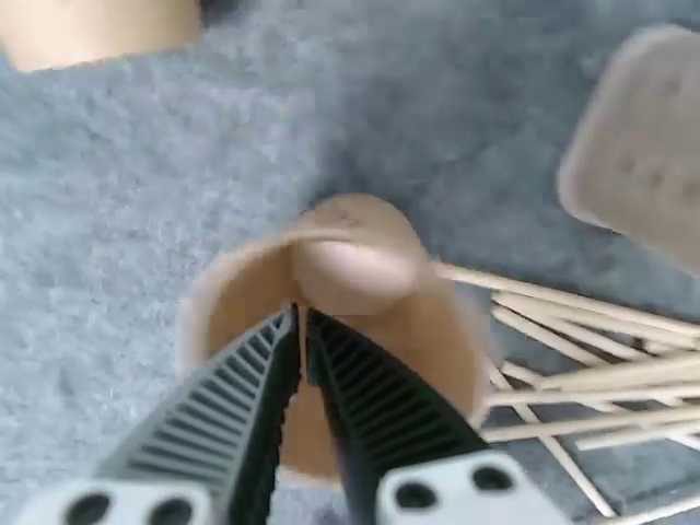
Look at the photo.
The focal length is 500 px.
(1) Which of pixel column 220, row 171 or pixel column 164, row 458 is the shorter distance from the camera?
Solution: pixel column 164, row 458
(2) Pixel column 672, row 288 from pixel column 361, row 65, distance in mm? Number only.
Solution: 157
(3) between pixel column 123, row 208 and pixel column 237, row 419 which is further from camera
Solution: pixel column 123, row 208
